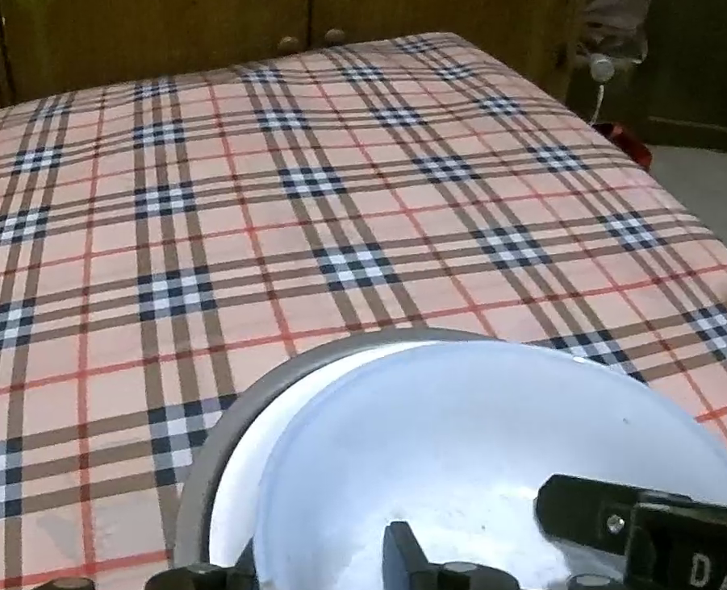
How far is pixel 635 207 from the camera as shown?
1.389ft

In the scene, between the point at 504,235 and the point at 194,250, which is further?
the point at 504,235

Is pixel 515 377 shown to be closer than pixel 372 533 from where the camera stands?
No

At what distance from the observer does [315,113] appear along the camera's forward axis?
50.7 centimetres

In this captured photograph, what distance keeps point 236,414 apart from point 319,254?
0.575ft

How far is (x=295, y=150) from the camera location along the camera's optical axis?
450mm

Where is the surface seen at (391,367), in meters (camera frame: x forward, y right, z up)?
(0.171, 0.008, -0.020)

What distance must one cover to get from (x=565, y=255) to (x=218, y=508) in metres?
0.29

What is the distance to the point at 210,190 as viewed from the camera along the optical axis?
1.314 feet

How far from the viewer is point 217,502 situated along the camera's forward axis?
160 millimetres

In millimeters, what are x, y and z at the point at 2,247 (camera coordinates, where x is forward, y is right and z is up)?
(341, -231, 40)

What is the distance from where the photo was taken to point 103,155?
0.44 meters

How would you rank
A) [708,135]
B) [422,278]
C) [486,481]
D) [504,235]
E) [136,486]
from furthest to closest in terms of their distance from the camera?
[708,135]
[504,235]
[422,278]
[136,486]
[486,481]

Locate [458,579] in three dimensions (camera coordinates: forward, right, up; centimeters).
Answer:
(9.7, 1.7, -4.9)

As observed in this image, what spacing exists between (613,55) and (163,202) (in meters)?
0.95

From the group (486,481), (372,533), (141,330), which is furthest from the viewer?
(141,330)

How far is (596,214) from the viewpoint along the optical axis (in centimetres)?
41.2

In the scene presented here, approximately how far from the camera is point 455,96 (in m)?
0.56

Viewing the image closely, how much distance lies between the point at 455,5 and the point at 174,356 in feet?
2.18

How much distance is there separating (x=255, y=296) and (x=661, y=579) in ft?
0.82

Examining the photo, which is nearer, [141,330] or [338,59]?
[141,330]

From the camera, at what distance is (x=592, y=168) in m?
0.47

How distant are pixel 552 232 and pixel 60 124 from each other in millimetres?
417
